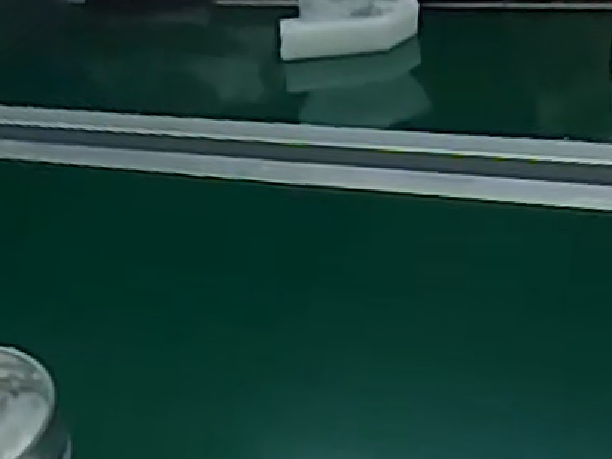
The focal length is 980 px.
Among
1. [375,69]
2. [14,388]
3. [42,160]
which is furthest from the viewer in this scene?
[375,69]

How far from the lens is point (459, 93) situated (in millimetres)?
1225

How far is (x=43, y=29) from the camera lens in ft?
5.191

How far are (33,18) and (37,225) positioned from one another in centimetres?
68.4

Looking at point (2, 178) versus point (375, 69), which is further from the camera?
point (375, 69)

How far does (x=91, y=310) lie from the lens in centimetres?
103.6

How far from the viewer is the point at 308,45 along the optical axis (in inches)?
45.33

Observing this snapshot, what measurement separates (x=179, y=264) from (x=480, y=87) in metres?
0.449

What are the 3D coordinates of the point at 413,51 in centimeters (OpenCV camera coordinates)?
(12.9, -21.5, 118.8)

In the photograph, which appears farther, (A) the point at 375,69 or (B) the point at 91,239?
(A) the point at 375,69

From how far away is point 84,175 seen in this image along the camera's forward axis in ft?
3.224

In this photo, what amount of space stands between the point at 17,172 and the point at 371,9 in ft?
1.460

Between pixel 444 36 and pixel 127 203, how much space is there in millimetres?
465

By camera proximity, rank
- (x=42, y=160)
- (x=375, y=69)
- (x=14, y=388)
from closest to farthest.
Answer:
(x=14, y=388) < (x=42, y=160) < (x=375, y=69)

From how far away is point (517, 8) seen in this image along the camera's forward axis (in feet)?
3.862

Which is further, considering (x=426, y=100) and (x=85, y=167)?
(x=426, y=100)

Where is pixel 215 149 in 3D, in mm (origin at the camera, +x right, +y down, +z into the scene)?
(-93, -82, 1006)

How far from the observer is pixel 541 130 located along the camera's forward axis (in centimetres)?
120.2

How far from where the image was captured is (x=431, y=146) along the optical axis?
100.5 centimetres

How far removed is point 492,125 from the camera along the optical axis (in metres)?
1.220

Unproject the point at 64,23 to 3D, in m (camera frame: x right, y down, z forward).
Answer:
(-0.393, -0.336, 1.598)

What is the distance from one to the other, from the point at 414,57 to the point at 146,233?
1.327ft
